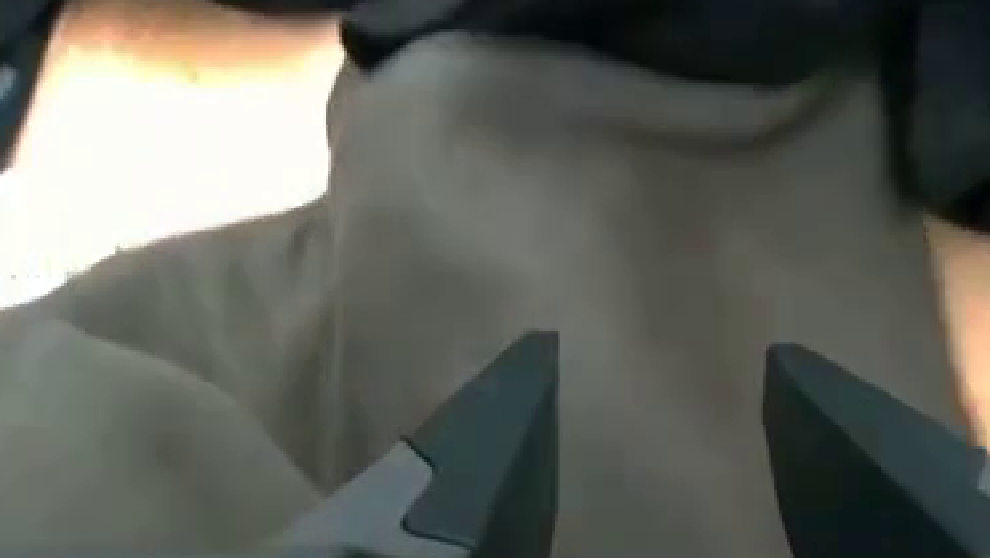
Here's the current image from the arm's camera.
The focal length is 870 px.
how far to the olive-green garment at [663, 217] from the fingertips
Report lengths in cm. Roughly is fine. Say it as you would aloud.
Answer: Six centimetres.
